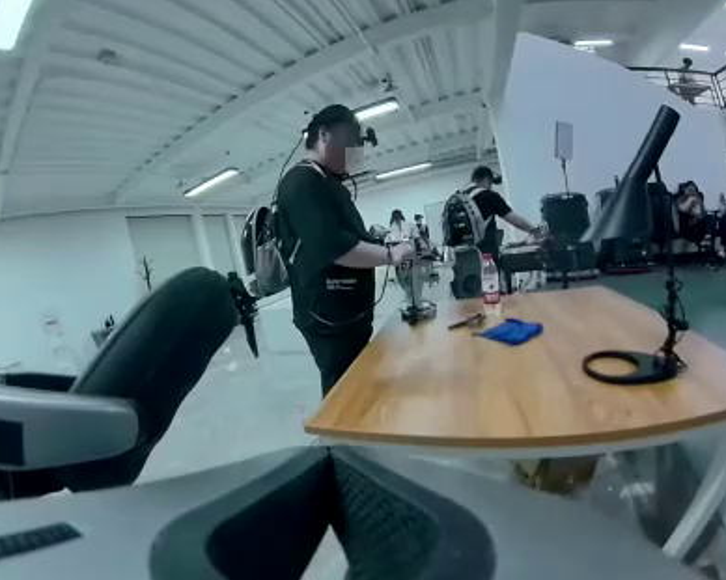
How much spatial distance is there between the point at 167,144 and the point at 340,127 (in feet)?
10.45

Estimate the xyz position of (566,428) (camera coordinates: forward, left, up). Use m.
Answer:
(0.398, -0.348, -0.222)

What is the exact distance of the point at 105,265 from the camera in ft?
11.22

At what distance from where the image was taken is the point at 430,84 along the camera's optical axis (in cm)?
316.6

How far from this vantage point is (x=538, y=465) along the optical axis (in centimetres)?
90.4

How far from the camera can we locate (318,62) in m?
2.12

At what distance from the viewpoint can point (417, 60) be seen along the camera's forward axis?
8.593 feet

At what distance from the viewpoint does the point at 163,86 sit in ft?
6.28

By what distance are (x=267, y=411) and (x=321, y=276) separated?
1.51 m

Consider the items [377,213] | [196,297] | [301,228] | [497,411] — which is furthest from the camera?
[377,213]

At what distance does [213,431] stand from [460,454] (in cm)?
202.5

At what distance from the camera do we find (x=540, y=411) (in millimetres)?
459

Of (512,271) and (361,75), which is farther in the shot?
(361,75)

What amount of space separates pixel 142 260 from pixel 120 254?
399 millimetres

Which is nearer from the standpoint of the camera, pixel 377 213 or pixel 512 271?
pixel 512 271

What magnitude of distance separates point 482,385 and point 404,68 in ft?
11.27

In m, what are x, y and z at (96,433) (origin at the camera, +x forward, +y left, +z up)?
(0.086, 0.122, -0.066)

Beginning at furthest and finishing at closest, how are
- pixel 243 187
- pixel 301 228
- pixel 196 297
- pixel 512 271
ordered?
pixel 243 187 → pixel 512 271 → pixel 301 228 → pixel 196 297

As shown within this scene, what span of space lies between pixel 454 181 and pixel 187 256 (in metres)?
5.14

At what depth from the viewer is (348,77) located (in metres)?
2.73

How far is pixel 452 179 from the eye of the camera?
200.02 inches

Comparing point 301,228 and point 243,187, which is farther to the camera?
point 243,187

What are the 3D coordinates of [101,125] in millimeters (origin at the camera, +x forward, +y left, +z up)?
(1971, 2619, 1789)
